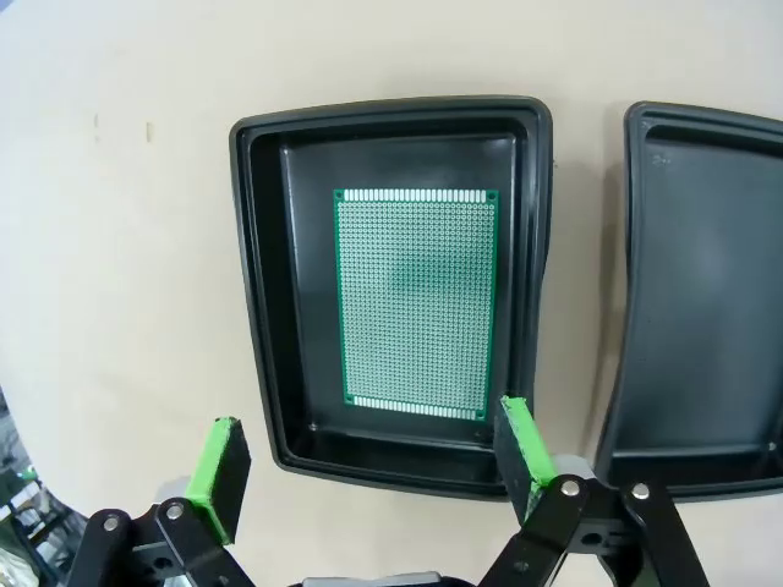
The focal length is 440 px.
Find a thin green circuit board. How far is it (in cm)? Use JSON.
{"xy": [417, 250], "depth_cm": 20.9}
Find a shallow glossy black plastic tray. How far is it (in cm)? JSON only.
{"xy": [453, 143], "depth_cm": 18.9}
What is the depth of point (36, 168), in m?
0.265
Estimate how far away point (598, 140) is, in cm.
17.4
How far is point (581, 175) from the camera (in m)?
0.181
